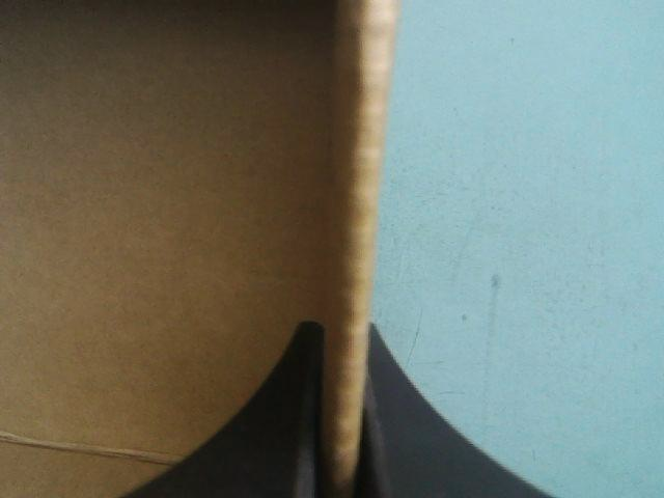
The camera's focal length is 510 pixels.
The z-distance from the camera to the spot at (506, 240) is 0.401 metres.
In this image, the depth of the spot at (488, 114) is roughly 0.429 metres.
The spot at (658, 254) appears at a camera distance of 0.408 metres.
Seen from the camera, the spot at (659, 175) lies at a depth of 0.428 metres.
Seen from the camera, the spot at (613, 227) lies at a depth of 0.412 metres.
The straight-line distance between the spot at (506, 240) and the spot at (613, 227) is 0.089 metres.
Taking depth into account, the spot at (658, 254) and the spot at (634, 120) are 0.116 metres apart.
